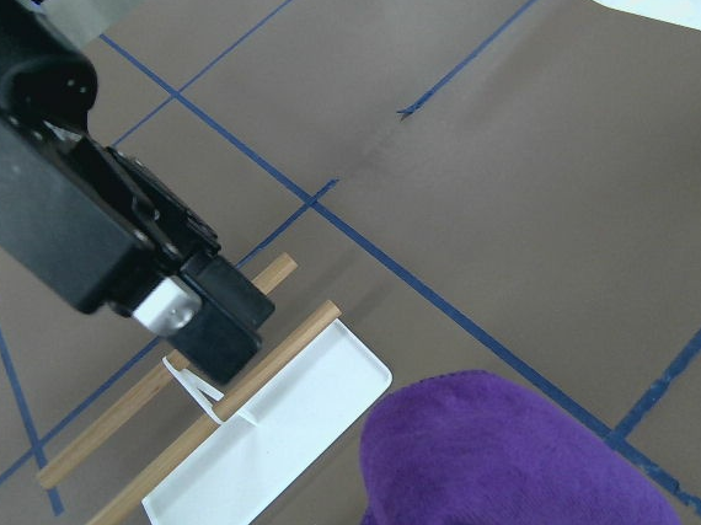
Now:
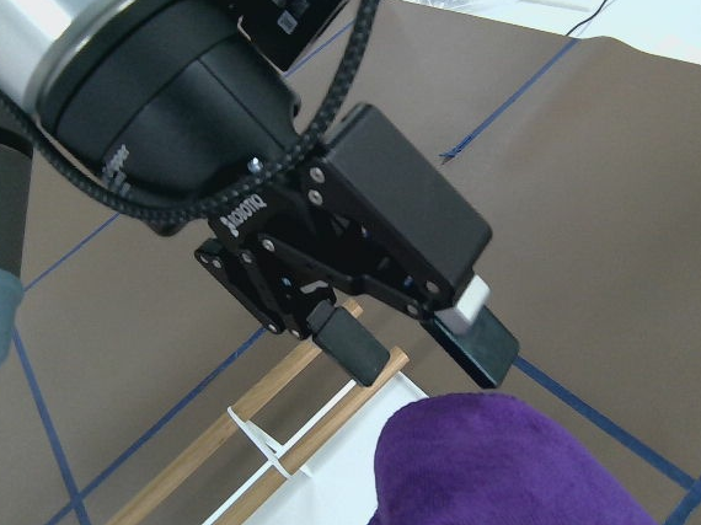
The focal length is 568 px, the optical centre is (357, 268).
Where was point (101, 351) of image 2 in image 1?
[64, 304]
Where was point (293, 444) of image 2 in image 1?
[229, 391]
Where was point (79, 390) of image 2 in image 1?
[42, 342]
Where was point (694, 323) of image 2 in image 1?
[625, 280]
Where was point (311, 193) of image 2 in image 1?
moved
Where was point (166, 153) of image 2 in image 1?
moved
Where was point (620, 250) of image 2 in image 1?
[563, 207]
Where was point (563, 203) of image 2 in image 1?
[513, 160]
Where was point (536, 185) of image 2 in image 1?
[489, 142]
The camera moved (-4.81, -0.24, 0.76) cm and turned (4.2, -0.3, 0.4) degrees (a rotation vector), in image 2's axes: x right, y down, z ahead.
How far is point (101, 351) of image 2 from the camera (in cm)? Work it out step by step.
In image 1: (64, 304)
Lens distortion: small
With the camera's turn undone = (64, 304) rotated by (-4.2, 0.3, -0.4) degrees = (66, 348)
Disparity in x = 66 - 101 = -35 px
Pixels from centre = 66 - 357 = -291 px
Depth = (focal length · move right - pixels from centre · move ahead) / disparity = (568 · (-4.81) - (-291) · 0.76) / (-35) = (-2732.08 - (-221.16)) / (-35) = -2510.92 / (-35) = 71.7 cm
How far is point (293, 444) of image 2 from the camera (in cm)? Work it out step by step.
In image 1: (229, 391)
Lens distortion: small
With the camera's turn undone = (229, 391) rotated by (-4.2, 0.3, -0.4) degrees = (231, 436)
Disparity in x = 231 - 293 = -62 px
Pixels from centre = 231 - 357 = -126 px
Depth = (focal length · move right - pixels from centre · move ahead) / disparity = (568 · (-4.81) - (-126) · 0.76) / (-62) = (-2732.08 - (-95.76)) / (-62) = -2636.32 / (-62) = 42.5 cm
